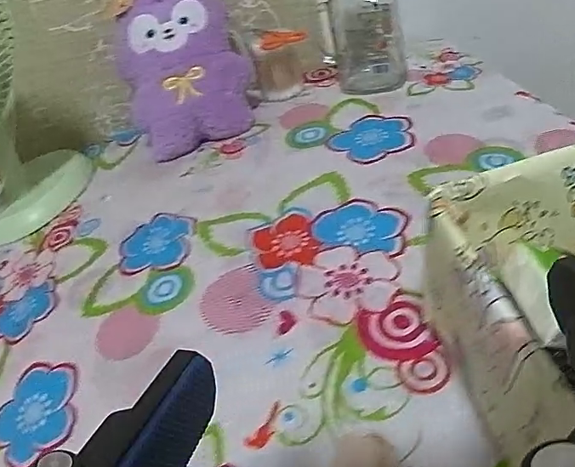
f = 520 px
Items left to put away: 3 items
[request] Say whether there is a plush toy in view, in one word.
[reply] Yes
[request] Compute the depth of the flowered tablecloth at (325, 161) in camera coordinates. Round it.
[reply] ~19 inches
[request] From the camera, how far is pixel (198, 65)? Round it.
[reply] ~21 inches
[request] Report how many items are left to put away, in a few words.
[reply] 3 items
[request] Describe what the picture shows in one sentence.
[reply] A purple plush toy with a yellow bow, glass containers, a pale green round base and an open patterned box sit on a colourful floral cloth, with dark gripper parts at the lower edge and right side.
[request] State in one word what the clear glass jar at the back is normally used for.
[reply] Storage
[request] From where the camera sits, does the purple plush toy at (180, 67) lie nearer than pixel (150, 438)?
[reply] no
